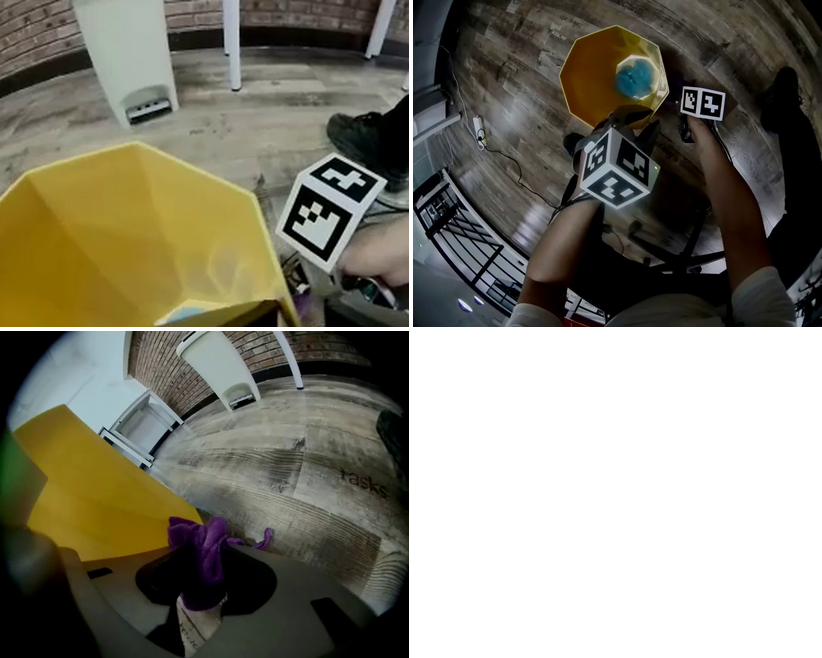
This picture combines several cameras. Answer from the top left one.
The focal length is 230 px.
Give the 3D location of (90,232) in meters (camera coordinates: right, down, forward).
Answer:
(-0.089, 0.048, 0.176)

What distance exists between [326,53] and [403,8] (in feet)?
1.86

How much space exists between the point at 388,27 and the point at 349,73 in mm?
536

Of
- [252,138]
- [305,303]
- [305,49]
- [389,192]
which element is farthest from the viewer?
[305,49]

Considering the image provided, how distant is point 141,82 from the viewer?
62.0cm

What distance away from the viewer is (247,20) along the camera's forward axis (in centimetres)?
101.6

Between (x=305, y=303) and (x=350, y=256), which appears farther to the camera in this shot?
(x=305, y=303)

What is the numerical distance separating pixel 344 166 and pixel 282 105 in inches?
21.29

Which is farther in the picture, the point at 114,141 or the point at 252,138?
the point at 114,141

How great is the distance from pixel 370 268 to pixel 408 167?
1.283ft

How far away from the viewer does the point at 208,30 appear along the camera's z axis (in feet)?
3.44

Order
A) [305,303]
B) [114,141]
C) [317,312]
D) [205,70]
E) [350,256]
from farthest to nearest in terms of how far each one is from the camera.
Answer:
[205,70] → [114,141] → [317,312] → [305,303] → [350,256]

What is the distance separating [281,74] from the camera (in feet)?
2.74

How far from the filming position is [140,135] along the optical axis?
674 mm

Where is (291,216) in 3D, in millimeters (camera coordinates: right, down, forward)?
(72, 45, 182)

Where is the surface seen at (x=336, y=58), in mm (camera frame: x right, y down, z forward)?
(595, -543, 948)

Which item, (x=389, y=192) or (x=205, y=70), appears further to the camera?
(x=205, y=70)

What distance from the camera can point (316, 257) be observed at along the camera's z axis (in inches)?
6.44

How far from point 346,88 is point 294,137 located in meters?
0.39

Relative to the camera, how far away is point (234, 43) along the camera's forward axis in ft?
2.20

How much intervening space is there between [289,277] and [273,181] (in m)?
0.29

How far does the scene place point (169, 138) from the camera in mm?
642

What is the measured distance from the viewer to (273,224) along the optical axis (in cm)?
40.8
